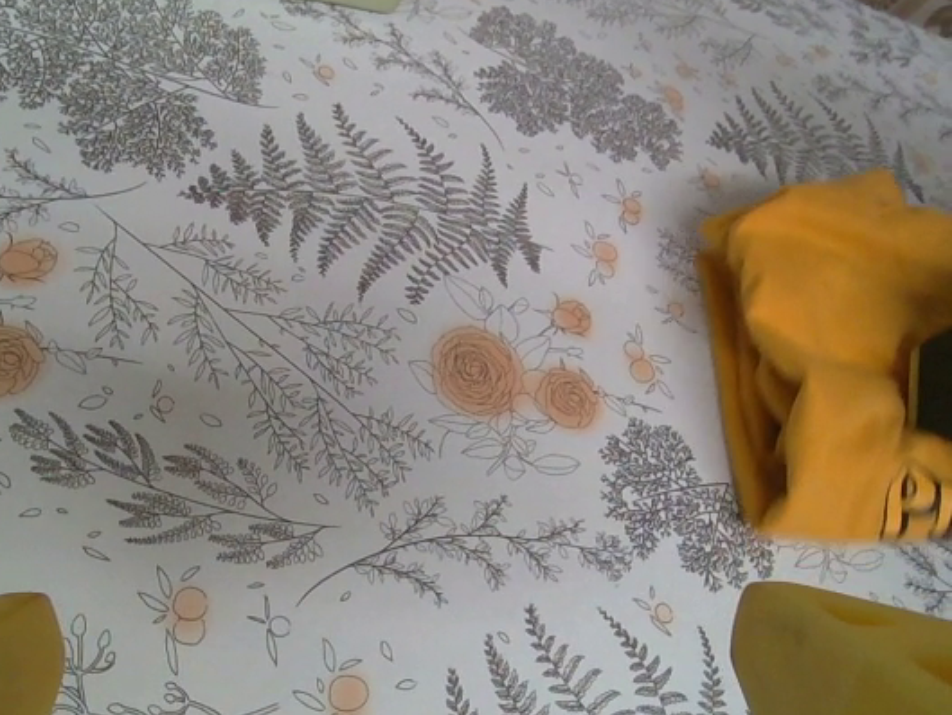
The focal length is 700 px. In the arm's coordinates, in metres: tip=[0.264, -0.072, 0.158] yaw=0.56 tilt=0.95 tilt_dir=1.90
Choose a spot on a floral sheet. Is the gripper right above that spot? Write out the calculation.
Floral sheet: pixel (258, 326)
Spot straight below the gripper: (254, 672)
Gap right in the picture ≈ -0.007 m
Gap up in the picture ≈ 0.120 m
Picture right, in the arm's axes = (cos(yaw), sin(yaw)) = (cos(0.56), sin(0.56)) = (0.847, 0.531)
Picture up, in the arm's axes = (-sin(yaw), cos(yaw)) = (-0.531, 0.847)
Move = gap right · picture right + gap up · picture up = -0.007 · (0.847, 0.531) + 0.120 · (-0.531, 0.847) = (-0.070, 0.098) m
New position = tip + move = (0.264, -0.072) + (-0.070, 0.098) = (0.194, 0.026) m
Distance to move = √((-0.070)² + 0.098²) = 0.120 m
Lined up (within 0.02 m)? 0.120 ≥ 0.02, so no
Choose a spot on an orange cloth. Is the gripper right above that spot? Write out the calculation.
Orange cloth: pixel (826, 280)
Spot straight below the gripper: (254, 672)
Gap right in the picture ≈ 0.232 m
Gap up in the picture ≈ 0.155 m
Picture right, in the arm's axes = (cos(yaw), sin(yaw)) = (cos(0.56), sin(0.56)) = (0.847, 0.531)
Picture up, in the arm's axes = (-sin(yaw), cos(yaw)) = (-0.531, 0.847)
Move = gap right · picture right + gap up · picture up = 0.232 · (0.847, 0.531) + 0.155 · (-0.531, 0.847) = (0.114, 0.254) m
New position = tip + move = (0.264, -0.072) + (0.114, 0.254) = (0.378, 0.182) m
Distance to move = √(0.114² + 0.254²) = 0.278 m
Lined up (within 0.02 m)? 0.278 ≥ 0.02, so no
